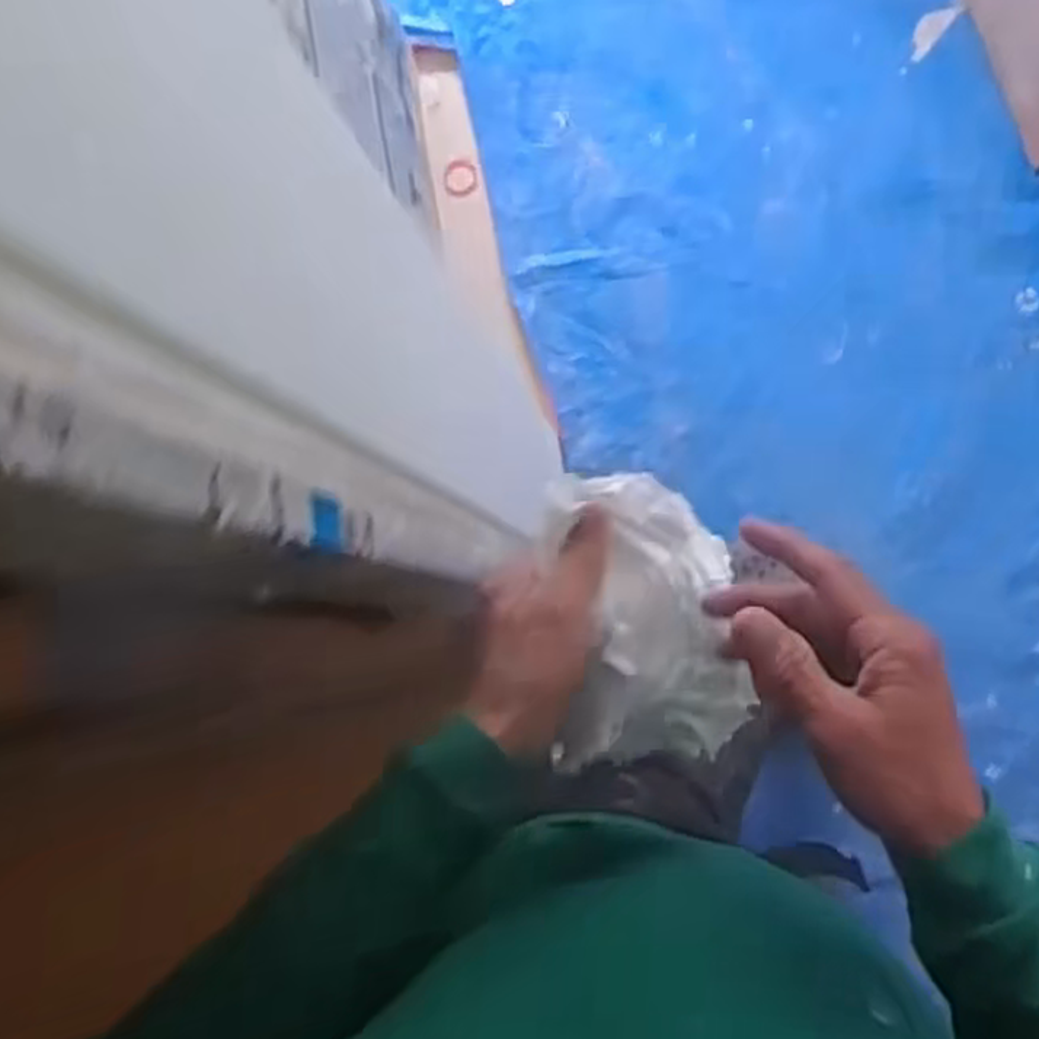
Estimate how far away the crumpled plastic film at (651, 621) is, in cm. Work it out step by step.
Edges: (646, 473), (646, 756)
Physical size ≈ 15.1 cm
Size in the image = 756 - 473 = 283 px
Focal length ≈ 1110 px
Distance from the camera = focal length × physical size / size in the image = 1110 × 15.1 / 283 = 59.2 cm
